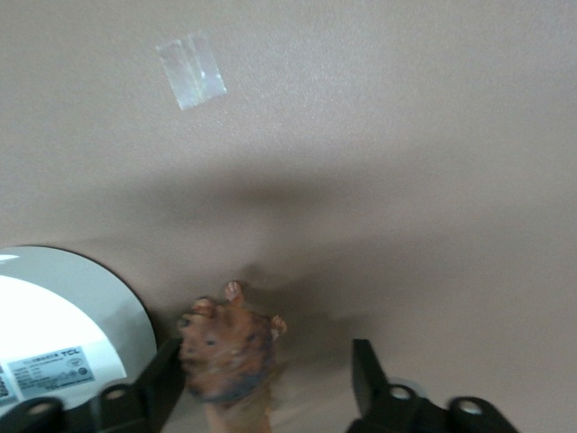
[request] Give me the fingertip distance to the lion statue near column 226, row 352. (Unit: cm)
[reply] 4.8 centimetres
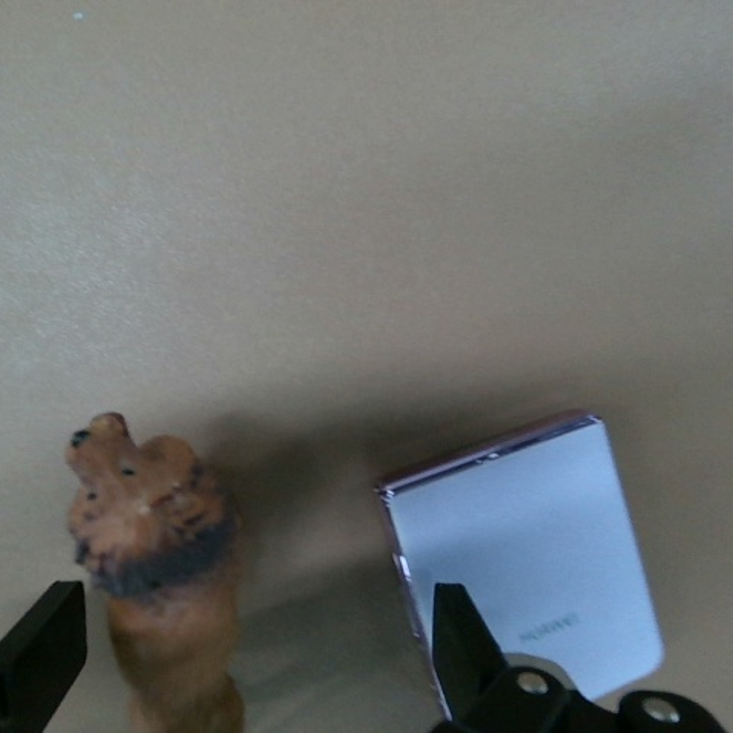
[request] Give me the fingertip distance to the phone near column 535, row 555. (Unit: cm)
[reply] 8.4 centimetres
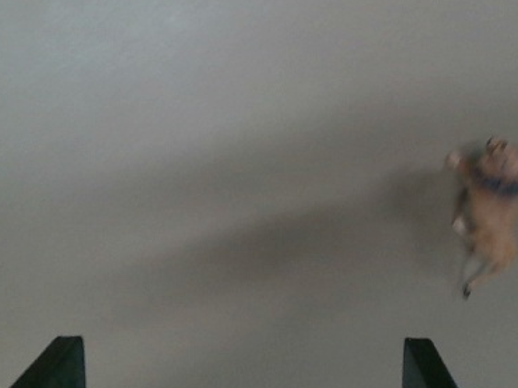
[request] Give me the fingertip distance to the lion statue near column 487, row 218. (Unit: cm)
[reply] 28.6 centimetres
